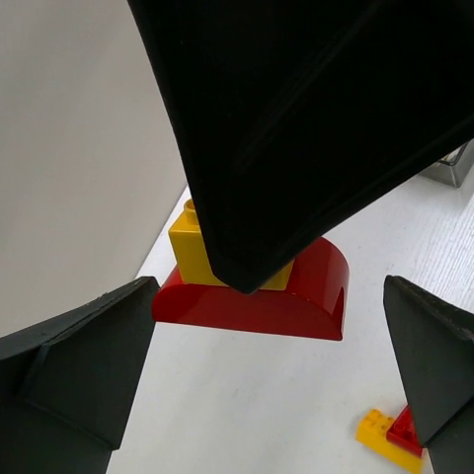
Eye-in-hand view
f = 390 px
### Answer right or left: which side of the red lego @ (307, 310) is the gripper on in the image?
Left

### Moving the red lego @ (307, 310) toward the studded yellow block @ (185, 234): is that a move to the left or to the right in this view?
Left

### Taking the studded yellow block @ (185, 234) as the starting point, is the red lego @ (307, 310) up or down in the frame?
Down

